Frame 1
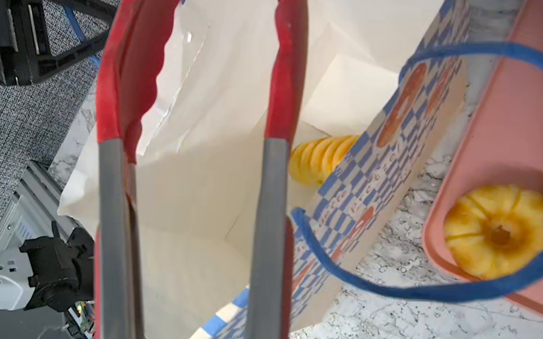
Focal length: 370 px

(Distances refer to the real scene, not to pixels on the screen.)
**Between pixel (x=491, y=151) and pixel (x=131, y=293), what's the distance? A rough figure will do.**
It comes to 43 cm.

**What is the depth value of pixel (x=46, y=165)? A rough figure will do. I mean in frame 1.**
I'd say 73 cm.

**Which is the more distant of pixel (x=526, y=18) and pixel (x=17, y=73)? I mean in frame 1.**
That would be pixel (x=526, y=18).

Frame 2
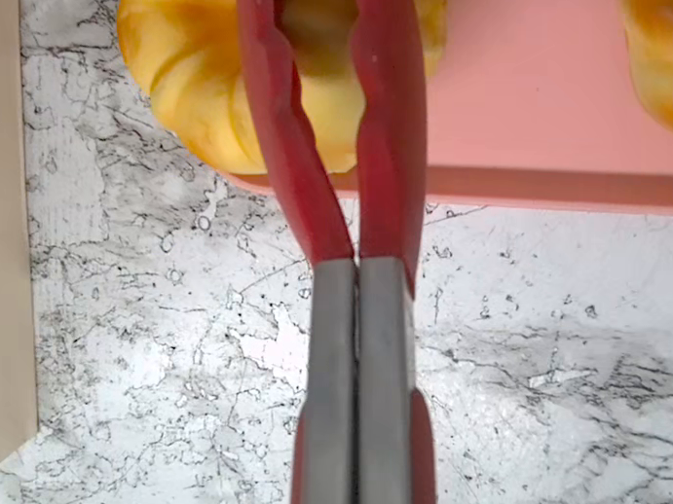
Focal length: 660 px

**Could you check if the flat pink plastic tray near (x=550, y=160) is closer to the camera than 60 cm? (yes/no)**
yes

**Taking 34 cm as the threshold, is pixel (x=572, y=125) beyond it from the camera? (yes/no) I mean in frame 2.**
no

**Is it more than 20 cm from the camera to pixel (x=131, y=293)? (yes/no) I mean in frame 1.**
no

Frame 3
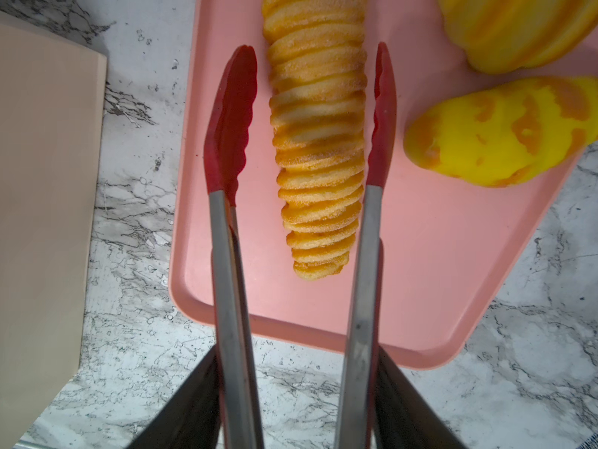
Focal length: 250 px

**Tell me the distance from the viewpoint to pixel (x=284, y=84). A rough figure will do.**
Estimated at 13 cm.

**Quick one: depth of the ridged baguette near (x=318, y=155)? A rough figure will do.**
Close to 14 cm.

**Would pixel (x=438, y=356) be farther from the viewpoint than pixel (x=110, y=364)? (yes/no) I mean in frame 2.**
no

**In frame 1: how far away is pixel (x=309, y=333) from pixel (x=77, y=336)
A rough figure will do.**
My estimate is 38 cm.

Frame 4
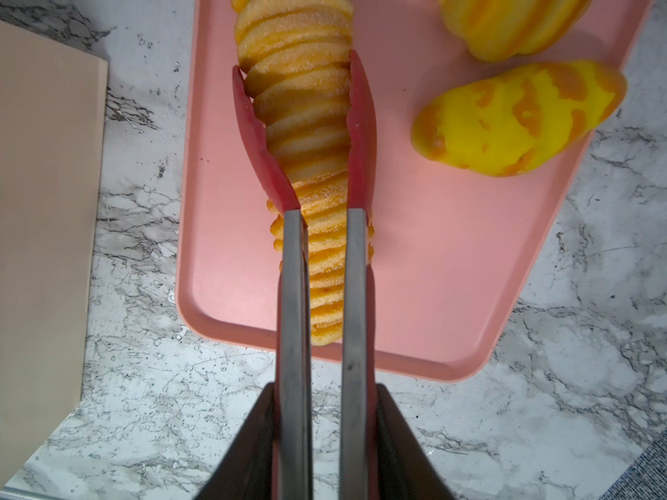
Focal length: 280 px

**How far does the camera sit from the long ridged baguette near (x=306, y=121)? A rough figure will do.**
Maybe 12 cm.

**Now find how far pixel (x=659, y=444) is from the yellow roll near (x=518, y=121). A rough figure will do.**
About 39 cm, straight-line.

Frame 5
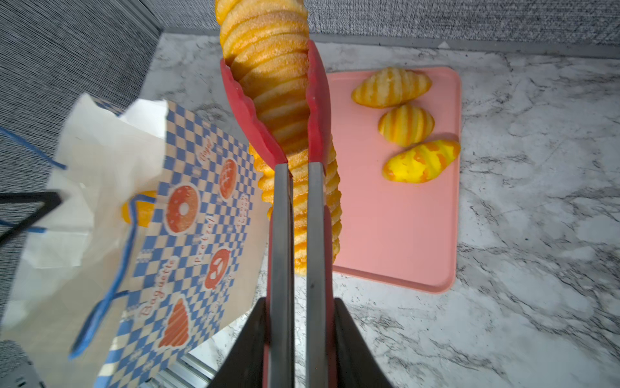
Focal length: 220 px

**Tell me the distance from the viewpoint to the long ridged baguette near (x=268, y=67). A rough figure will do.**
12 cm.

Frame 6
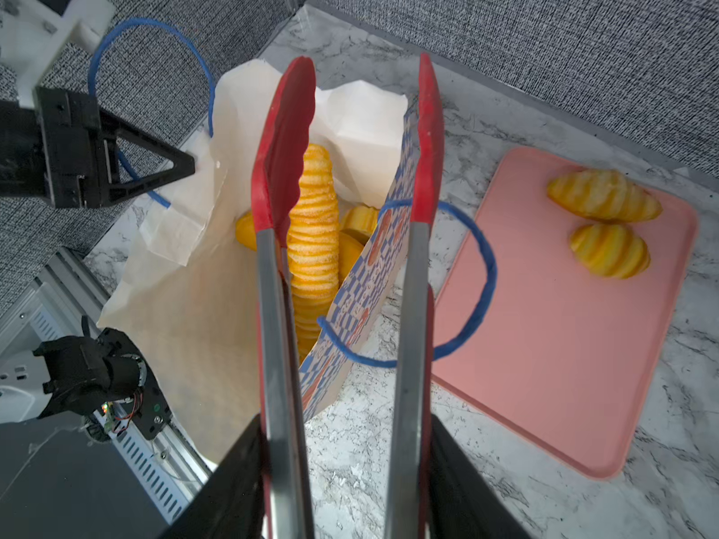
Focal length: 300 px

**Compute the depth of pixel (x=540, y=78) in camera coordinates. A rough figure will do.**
Somewhere near 52 cm.

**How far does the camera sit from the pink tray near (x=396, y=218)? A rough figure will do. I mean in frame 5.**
Somewhere near 39 cm.

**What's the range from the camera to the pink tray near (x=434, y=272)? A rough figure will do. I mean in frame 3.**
Looks like 22 cm.

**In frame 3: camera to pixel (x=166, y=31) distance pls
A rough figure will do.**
It's about 16 cm away.

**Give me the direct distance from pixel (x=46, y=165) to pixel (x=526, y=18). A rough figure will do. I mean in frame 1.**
The distance is about 81 cm.

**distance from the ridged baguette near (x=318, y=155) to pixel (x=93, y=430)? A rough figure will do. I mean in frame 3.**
Just about 38 cm.

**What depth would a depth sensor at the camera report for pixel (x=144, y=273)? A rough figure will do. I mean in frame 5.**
That's 20 cm.

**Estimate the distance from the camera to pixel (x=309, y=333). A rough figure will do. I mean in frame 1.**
Maybe 45 cm.

